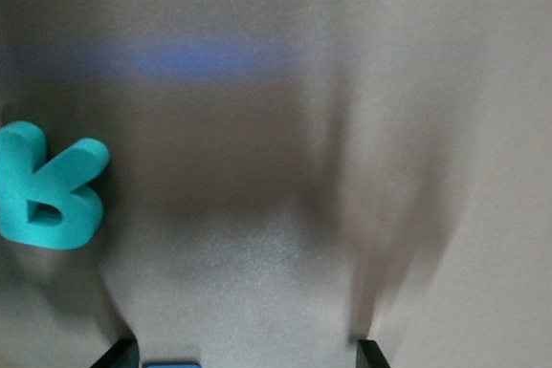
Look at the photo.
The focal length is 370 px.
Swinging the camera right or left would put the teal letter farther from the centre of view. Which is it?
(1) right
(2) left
1
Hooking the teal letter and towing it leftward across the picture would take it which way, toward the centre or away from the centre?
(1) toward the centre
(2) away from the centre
2
